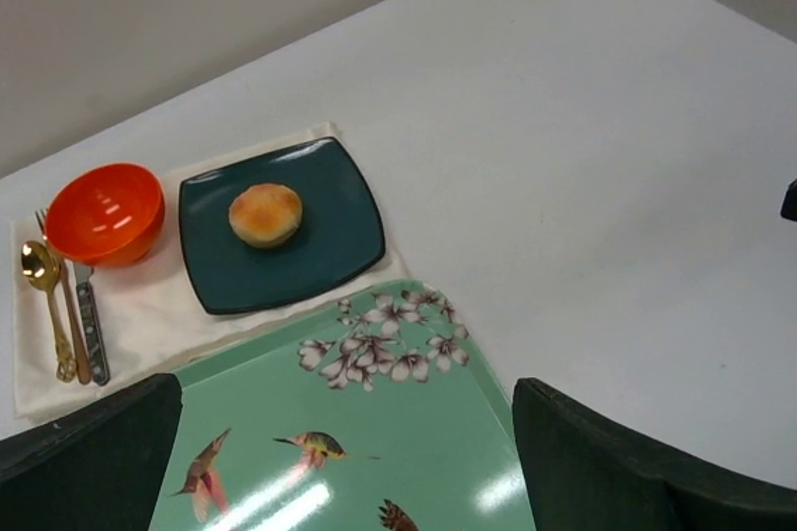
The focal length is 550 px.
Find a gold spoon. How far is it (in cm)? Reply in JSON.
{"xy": [38, 262], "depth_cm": 53.5}
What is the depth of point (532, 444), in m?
0.130
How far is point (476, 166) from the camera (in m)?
0.559
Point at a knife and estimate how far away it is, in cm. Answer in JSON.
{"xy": [82, 272], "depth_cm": 53.7}
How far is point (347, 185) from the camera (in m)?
0.537
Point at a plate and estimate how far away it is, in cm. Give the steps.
Location: (338, 238)
Edge pixels: (183, 257), (373, 200)
Span in the image = √((373 - 183)² + (257 - 200)²) = 198 px
True span ≈ 18.7 cm
Depth = focal length × true span / span in the image = 550 × 18.7 / 198 = 51.9 cm
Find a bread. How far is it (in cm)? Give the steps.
Location: (266, 213)
Edge pixels: (241, 239), (290, 190)
Span in the image = √((290 - 241)² + (239 - 190)²) = 69 px
True span ≈ 6.4 cm
Depth = focal length × true span / span in the image = 550 × 6.4 / 69 = 51.0 cm
